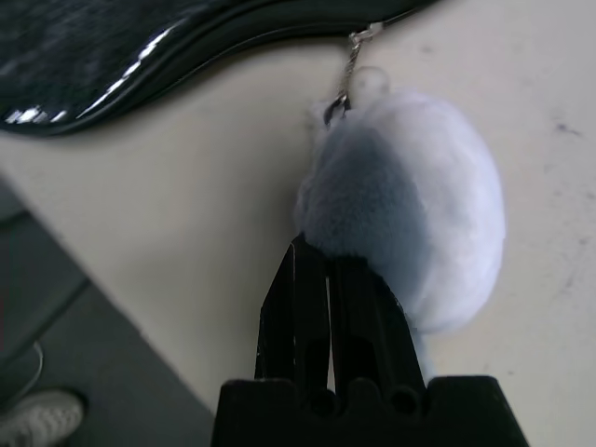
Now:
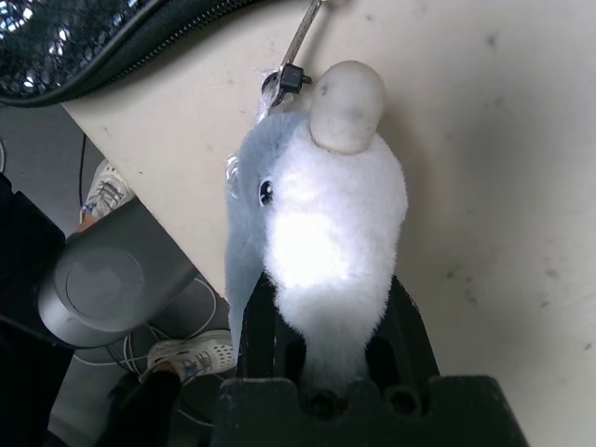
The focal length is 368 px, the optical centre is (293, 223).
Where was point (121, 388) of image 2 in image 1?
out of view
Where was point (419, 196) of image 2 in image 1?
hidden
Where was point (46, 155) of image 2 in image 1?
out of view
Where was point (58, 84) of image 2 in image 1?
moved
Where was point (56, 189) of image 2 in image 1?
out of view
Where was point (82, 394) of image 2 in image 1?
out of view
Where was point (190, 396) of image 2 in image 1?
out of view
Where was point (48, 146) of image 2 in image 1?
out of view
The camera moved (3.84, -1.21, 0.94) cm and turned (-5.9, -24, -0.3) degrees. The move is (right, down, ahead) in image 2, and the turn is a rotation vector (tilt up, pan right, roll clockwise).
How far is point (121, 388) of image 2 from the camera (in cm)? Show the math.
Same point in image 1: out of view, so can't triangulate
Estimated depth ≈ 122.7 cm
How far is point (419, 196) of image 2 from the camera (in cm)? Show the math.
Same point in image 1: hidden, so can't triangulate
Estimated depth ≈ 12.9 cm
